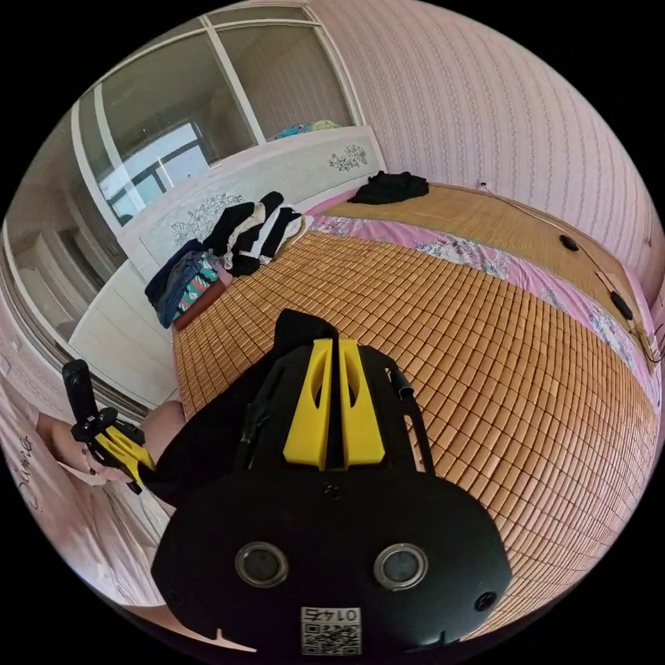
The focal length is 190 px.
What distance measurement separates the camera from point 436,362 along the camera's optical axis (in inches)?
14.31

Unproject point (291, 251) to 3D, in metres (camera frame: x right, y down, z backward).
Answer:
(-0.194, -0.396, -0.830)

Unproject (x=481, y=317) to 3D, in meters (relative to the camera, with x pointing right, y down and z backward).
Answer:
(0.353, -0.050, -0.391)

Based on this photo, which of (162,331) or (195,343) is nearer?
(195,343)

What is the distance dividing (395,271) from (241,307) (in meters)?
0.543

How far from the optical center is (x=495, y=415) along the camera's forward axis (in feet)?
0.871

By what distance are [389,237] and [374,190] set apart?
0.632 metres

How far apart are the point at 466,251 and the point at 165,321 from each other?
1176mm

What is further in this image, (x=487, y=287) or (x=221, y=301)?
(x=221, y=301)

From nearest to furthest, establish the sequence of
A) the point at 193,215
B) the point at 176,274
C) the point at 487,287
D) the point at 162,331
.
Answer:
the point at 487,287 → the point at 176,274 → the point at 193,215 → the point at 162,331

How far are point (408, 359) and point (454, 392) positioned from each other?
0.374ft

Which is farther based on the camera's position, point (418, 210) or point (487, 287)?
point (418, 210)

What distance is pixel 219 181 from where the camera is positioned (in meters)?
0.696

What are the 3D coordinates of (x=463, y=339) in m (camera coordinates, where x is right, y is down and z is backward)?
(0.282, 0.003, -0.374)

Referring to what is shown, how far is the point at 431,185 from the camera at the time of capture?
109.2cm

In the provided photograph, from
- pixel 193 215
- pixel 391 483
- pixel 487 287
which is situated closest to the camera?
pixel 391 483

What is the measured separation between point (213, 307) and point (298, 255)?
0.423m

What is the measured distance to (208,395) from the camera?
1.464 ft

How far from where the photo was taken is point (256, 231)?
2.346ft

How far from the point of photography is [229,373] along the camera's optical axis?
1.549 feet

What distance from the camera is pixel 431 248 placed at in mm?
603

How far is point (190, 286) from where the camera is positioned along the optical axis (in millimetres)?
633

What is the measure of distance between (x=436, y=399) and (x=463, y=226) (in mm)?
781
